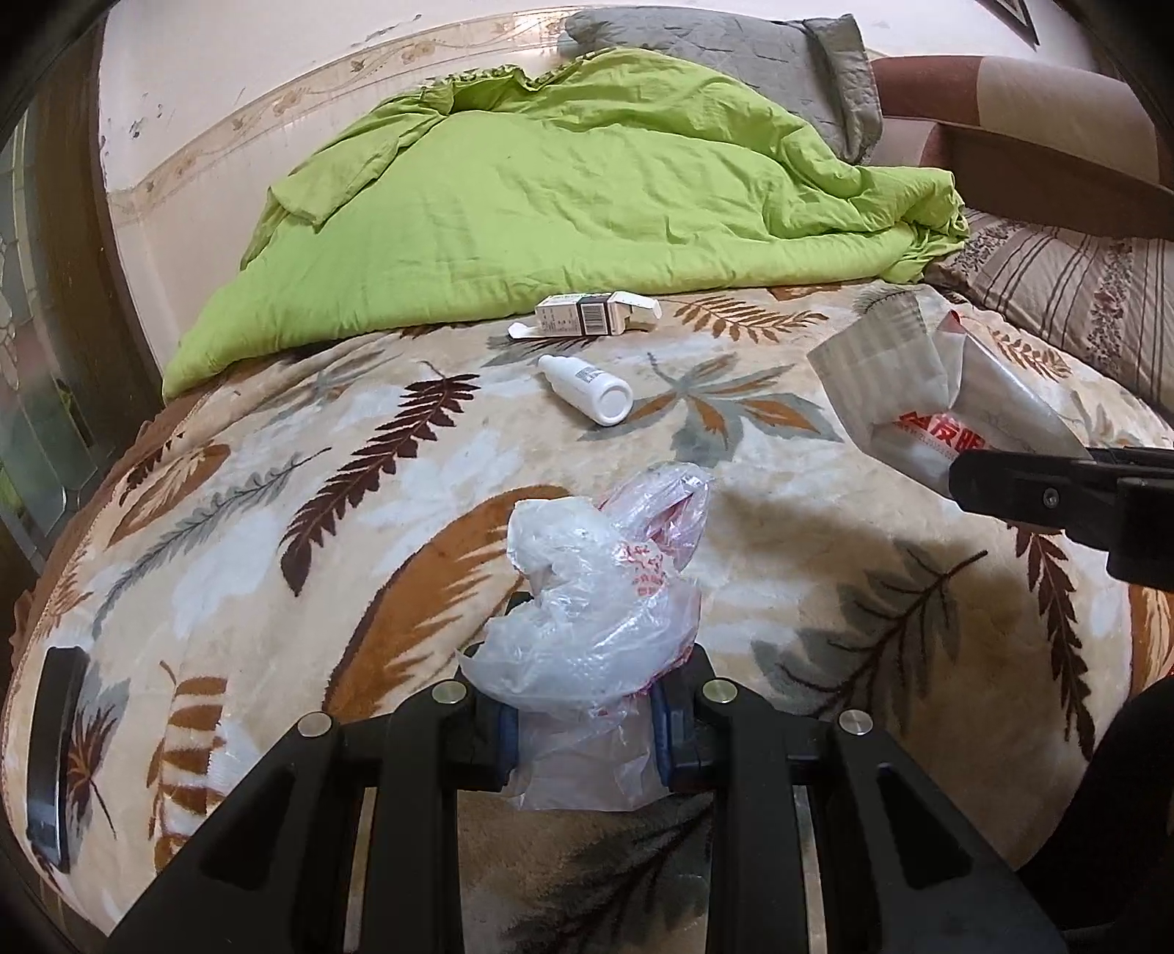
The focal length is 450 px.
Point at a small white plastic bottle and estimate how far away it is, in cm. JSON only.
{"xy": [588, 389], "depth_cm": 26.3}
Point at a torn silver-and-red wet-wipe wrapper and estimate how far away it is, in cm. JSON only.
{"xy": [919, 395], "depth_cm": 10.2}
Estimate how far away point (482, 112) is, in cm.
55.8
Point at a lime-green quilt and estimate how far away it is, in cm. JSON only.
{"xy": [483, 194], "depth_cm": 48.3}
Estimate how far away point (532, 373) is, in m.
0.346
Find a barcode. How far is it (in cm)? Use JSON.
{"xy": [593, 316], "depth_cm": 38.9}
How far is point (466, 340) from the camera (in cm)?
44.0
